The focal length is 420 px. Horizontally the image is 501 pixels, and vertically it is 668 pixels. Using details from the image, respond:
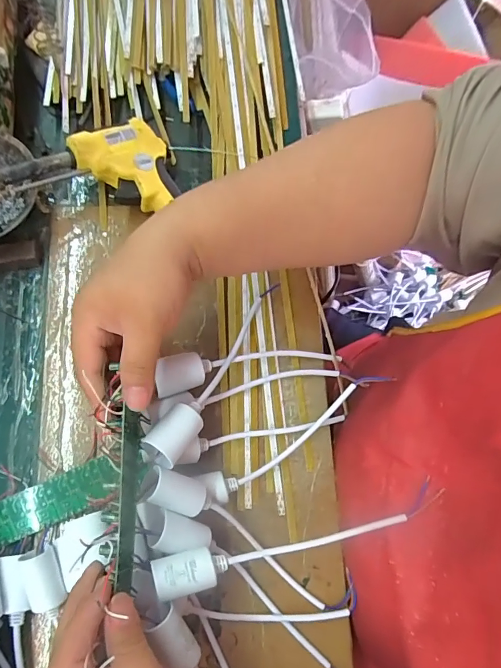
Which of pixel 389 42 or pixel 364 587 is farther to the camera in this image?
pixel 389 42

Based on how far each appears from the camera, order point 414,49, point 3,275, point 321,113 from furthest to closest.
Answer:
point 414,49 → point 321,113 → point 3,275

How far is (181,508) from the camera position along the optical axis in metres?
0.292

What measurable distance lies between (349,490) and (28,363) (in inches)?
12.13

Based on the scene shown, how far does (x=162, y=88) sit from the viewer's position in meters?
0.507

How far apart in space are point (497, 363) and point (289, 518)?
0.190 metres

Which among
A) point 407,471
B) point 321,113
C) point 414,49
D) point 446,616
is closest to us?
point 446,616

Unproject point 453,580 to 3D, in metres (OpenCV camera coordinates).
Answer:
(0.124, 0.153, 0.249)

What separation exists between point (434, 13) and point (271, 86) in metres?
0.734

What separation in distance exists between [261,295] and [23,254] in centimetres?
23.0

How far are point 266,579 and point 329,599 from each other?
5.4cm

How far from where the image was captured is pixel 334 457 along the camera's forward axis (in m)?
0.373

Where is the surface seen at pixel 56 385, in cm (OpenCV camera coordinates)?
(-17.8, 4.8, 36.3)

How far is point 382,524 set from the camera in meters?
0.290

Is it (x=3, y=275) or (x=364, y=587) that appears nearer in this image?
(x=364, y=587)

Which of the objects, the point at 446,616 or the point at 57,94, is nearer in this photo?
the point at 446,616

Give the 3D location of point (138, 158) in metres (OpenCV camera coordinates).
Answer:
(-0.111, -0.161, 0.432)

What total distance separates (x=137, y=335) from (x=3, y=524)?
0.203m

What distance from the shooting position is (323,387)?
40.4 centimetres

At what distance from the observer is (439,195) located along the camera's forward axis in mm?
339

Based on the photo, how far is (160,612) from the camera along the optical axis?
0.257 m

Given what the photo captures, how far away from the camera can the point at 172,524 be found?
0.929 ft

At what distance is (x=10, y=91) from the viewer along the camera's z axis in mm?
452
